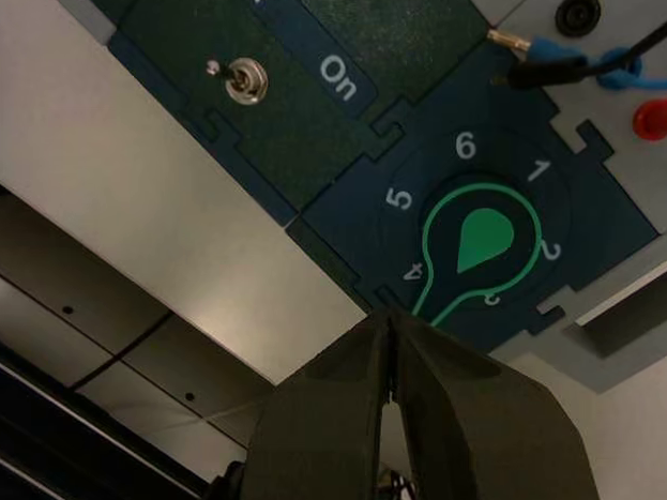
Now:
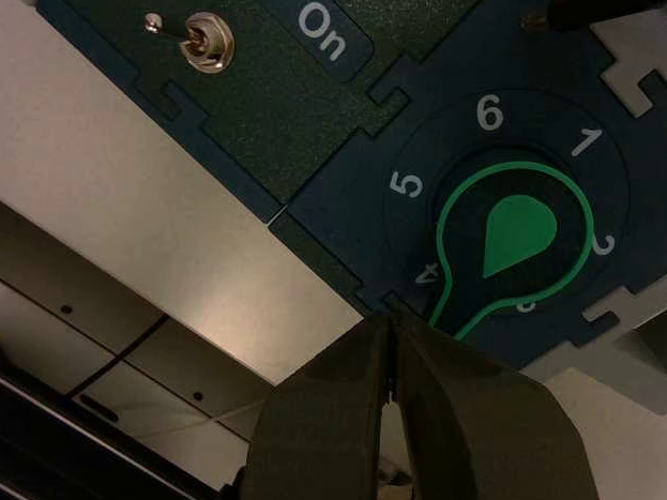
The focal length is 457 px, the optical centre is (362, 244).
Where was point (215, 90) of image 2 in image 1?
[249, 118]
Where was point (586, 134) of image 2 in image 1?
[538, 164]
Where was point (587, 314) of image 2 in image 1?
[540, 308]
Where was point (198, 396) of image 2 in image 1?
[190, 397]
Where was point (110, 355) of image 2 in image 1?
[108, 355]
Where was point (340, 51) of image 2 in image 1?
[352, 94]
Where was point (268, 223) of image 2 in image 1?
[285, 226]
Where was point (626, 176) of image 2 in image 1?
[568, 198]
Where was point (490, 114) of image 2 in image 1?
[466, 146]
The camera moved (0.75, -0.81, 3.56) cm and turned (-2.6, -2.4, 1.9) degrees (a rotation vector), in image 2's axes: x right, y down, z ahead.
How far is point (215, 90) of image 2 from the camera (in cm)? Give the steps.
In image 1: (249, 118)
Lens distortion: small
With the camera's turn undone = (249, 118) rotated by (2.6, 2.4, -1.9) degrees = (263, 100)
Parallax in x = 263 - 215 = 48 px
Pixels from centre = 263 - 362 = -99 px
Depth = (focal length · move right - pixels from centre · move ahead) / parallax = (457 · 0.75 - (-99) · 3.56) / 48 = (342.75 - (-352.44)) / 48 = 695.19 / 48 = 14.5 cm
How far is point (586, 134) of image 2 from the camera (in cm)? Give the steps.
In image 1: (538, 164)
Lens distortion: small
With the camera's turn undone = (538, 164) rotated by (2.6, 2.4, -1.9) degrees = (559, 135)
Parallax in x = 559 - 586 = -27 px
Pixels from centre = 559 - 362 = 197 px
Depth = (focal length · move right - pixels from centre · move ahead) / parallax = (457 · 0.75 - 197 · 3.56) / (-27) = (342.75 - 701.32) / (-27) = -358.57 / (-27) = 13.3 cm
